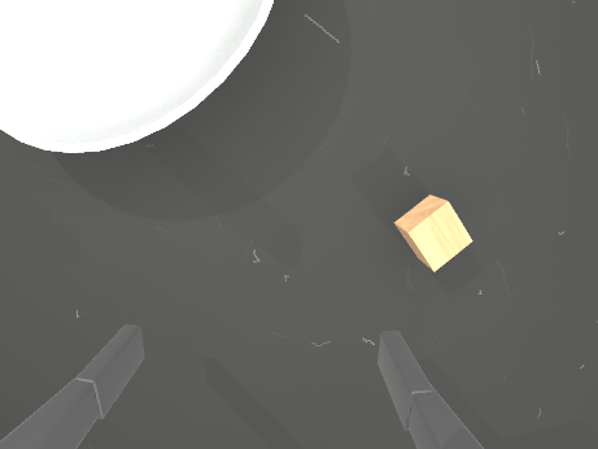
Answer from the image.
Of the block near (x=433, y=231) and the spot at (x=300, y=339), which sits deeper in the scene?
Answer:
The spot at (x=300, y=339)
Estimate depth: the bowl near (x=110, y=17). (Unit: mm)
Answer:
132 mm
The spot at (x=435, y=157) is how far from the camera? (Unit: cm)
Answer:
15.2 cm
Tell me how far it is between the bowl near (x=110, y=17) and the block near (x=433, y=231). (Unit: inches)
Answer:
5.8 in
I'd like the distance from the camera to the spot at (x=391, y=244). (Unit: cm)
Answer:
15.8 cm
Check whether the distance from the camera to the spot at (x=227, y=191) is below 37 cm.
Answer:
Yes
